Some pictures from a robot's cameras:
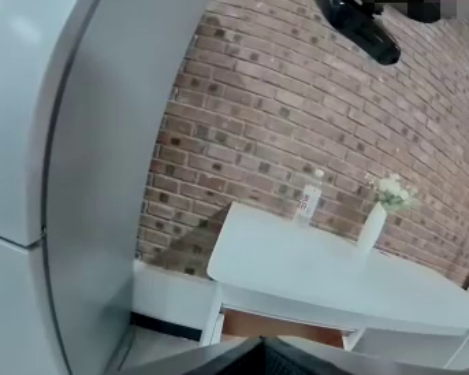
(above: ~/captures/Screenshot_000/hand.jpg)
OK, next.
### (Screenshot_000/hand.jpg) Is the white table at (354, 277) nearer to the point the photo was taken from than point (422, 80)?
yes

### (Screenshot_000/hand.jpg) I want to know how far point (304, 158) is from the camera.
That's 811 mm.

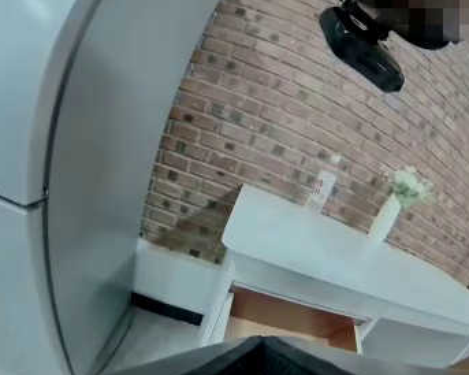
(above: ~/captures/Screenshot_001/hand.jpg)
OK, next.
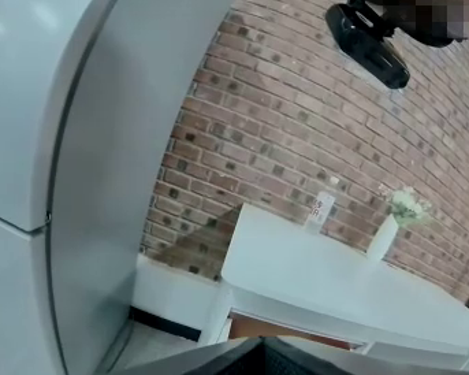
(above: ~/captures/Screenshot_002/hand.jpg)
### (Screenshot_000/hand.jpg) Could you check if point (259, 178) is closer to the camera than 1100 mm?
yes

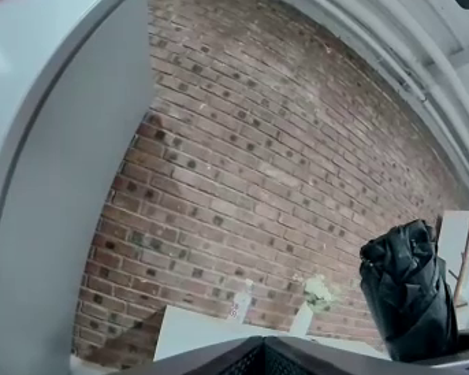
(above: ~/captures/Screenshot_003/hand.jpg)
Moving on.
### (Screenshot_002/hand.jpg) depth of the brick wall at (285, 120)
778 mm.

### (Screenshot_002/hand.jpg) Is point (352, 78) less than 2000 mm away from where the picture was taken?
yes

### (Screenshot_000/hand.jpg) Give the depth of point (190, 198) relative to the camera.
832 mm or so.

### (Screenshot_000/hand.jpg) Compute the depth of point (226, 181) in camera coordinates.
I'd say 824 mm.

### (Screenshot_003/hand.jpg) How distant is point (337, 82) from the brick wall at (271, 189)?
Just about 783 mm.

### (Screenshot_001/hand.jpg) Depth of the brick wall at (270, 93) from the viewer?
Roughly 761 mm from the viewpoint.

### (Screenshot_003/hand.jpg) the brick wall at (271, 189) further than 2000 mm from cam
no

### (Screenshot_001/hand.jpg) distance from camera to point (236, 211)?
The depth is 369 mm.

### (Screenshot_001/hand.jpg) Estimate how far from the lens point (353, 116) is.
752 mm or so.

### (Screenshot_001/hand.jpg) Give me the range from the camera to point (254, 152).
794 mm or so.

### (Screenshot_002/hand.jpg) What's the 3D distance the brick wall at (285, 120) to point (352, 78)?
The distance is about 341 mm.

